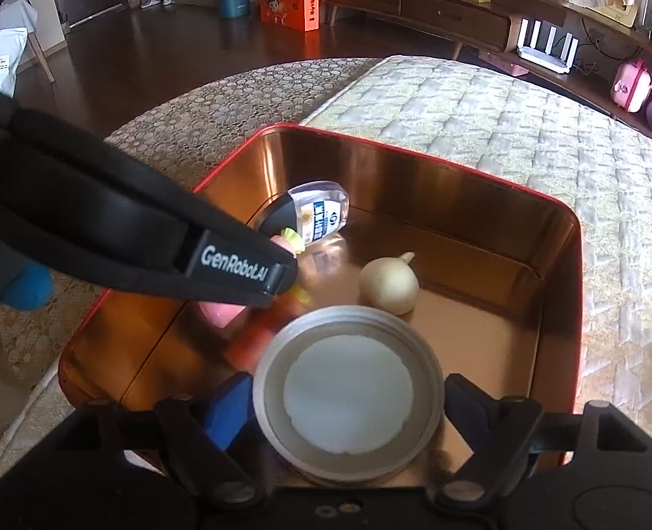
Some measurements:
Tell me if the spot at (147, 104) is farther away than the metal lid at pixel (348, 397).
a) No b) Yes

b

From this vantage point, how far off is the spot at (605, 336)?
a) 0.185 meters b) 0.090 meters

a

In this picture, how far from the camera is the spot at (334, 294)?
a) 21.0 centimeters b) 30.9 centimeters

a

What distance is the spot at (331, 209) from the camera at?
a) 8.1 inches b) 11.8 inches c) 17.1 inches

a

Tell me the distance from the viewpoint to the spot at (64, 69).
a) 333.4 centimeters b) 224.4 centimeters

b

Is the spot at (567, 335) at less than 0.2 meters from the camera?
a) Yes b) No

a

